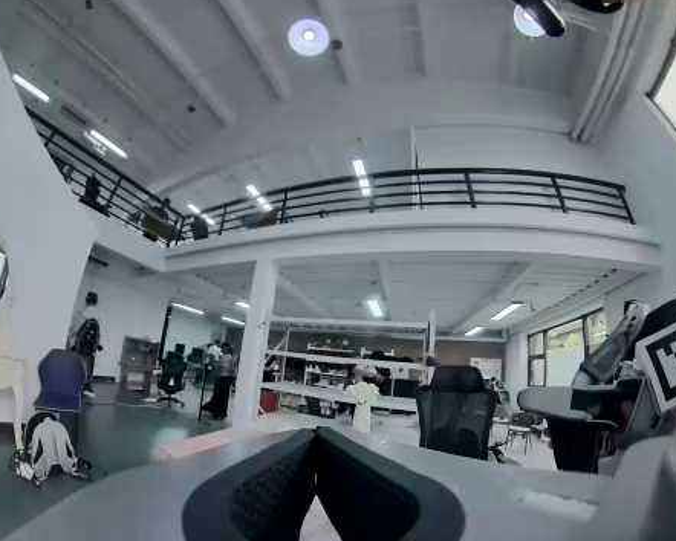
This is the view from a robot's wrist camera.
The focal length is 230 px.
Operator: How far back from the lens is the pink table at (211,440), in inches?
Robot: About 24.5 in
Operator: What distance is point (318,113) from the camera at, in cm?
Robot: About 426.8 cm
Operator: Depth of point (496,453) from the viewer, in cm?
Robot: About 146.3 cm
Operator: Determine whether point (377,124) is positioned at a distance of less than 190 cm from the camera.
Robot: No
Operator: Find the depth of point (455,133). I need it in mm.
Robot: About 3514 mm
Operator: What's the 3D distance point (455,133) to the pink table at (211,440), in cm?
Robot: About 477.3 cm
